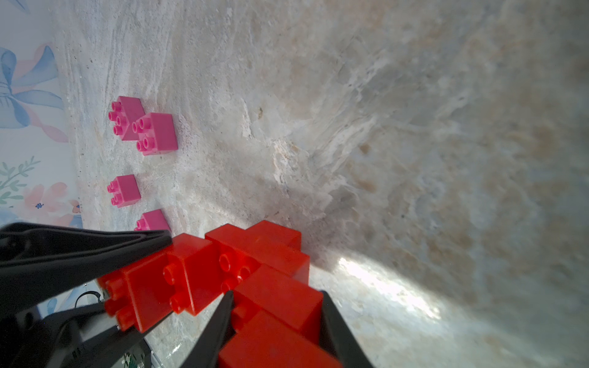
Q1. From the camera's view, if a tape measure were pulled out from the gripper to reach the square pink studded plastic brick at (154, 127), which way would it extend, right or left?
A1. left

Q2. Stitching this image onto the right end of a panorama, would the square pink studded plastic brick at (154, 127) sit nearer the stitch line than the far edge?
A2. yes

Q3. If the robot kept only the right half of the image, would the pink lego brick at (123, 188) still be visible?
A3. no

